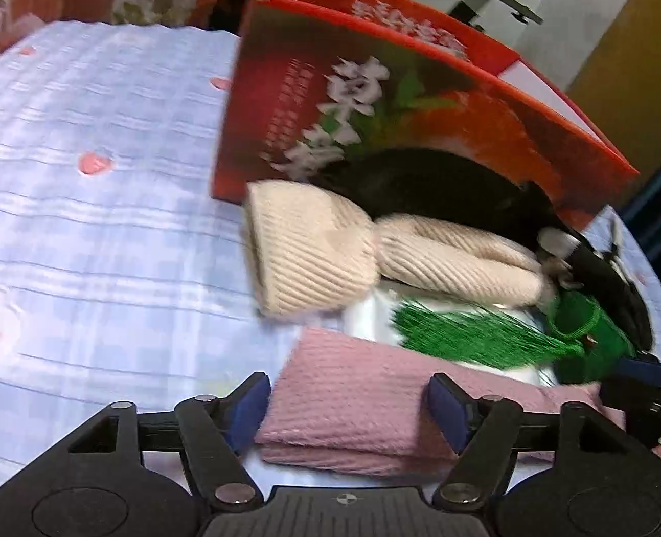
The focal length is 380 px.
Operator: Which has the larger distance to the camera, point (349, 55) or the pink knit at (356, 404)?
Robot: I'd go with point (349, 55).
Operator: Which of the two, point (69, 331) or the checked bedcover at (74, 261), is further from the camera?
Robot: The checked bedcover at (74, 261) is deeper.
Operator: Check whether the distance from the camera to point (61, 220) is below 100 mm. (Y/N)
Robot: N
